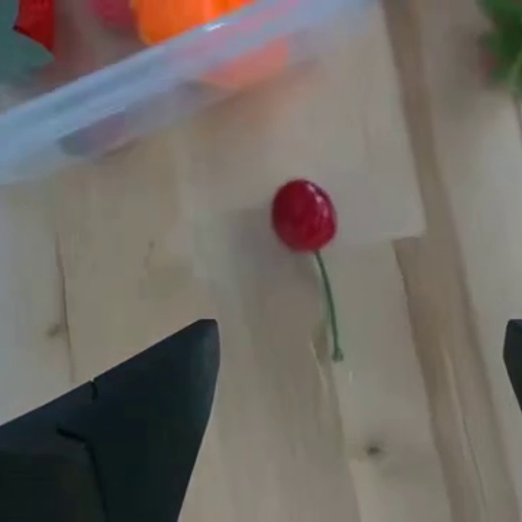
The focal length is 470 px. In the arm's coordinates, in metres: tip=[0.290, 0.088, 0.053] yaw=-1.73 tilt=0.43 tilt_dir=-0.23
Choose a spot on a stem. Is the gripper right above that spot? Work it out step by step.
Stem: at (329, 299)
Spot straight below the gripper: (355, 322)
Offset right in the picture ≈ -0.009 m
Offset up in the picture ≈ 0.009 m
Picture right, in the arm's axes = (cos(yaw), sin(yaw)) = (cos(-1.73), sin(-1.73)) = (-0.159, -0.987)
Picture up, in the arm's axes = (-sin(yaw), cos(yaw)) = (0.987, -0.159)
Move = offset right × picture right + offset up × picture up = -0.009 × (-0.159, -0.987) + 0.009 × (0.987, -0.159) = (0.010, 0.007) m
New position = tip + move = (0.290, 0.088) + (0.010, 0.007) = (0.300, 0.095) m
Distance to move = √(0.010² + 0.007²) = 0.012 m
Lined up (within 0.02 m)? 0.012 < 0.02, so yes
